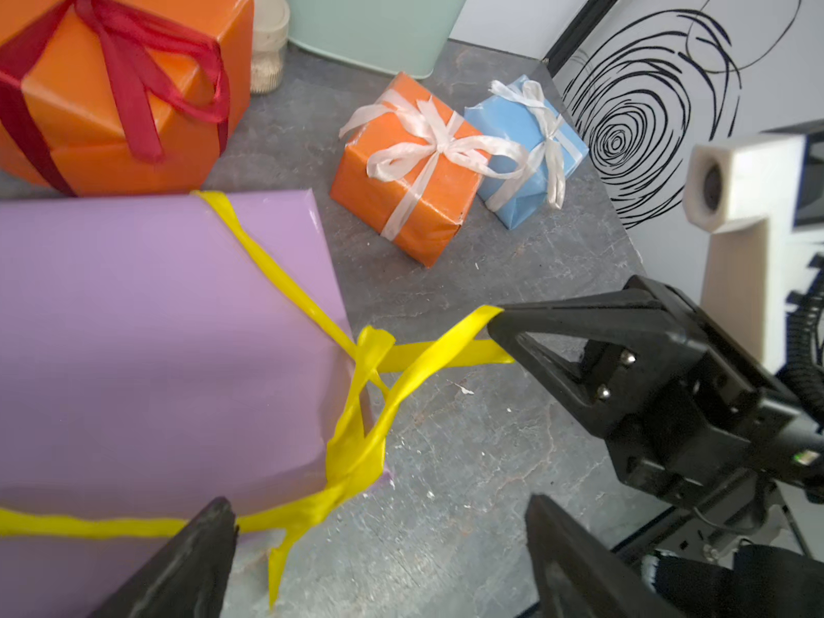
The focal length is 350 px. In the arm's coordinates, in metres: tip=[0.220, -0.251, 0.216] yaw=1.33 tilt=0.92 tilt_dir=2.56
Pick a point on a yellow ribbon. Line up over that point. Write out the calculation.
Yellow ribbon: at (426, 354)
Where the gripper would land: (315, 489)
Error right in the image ≈ 0.053 m
Error up in the image ≈ 0.060 m
Image right, in the arm's axes = (cos(yaw), sin(yaw)) = (cos(1.33), sin(1.33)) = (0.238, 0.971)
Image up, in the arm's axes = (-sin(yaw), cos(yaw)) = (-0.971, 0.238)
Move = error right × image right + error up × image up = 0.053 × (0.238, 0.971) + 0.060 × (-0.971, 0.238) = (-0.046, 0.066) m
Target = tip + move = (0.220, -0.251) + (-0.046, 0.066) = (0.174, -0.185) m
Distance to move = √((-0.046)² + 0.066²) = 0.080 m
Already lined up (within 0.02 m)? 0.080 ≥ 0.02, so no
